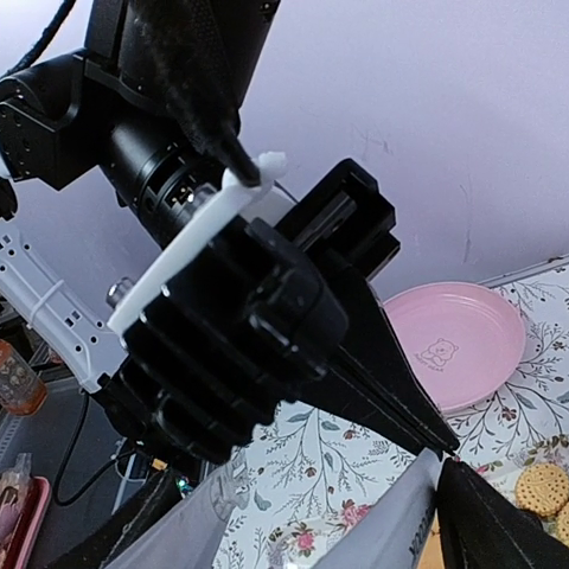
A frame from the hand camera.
Suppose the brown cookie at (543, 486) stays put and the gripper edges left from the camera's view. Does the gap between them shrink? no
Which direction, left or right, in the camera's frame, would you tell someone to slide the brown cookie so it sits level with the gripper side to side? left
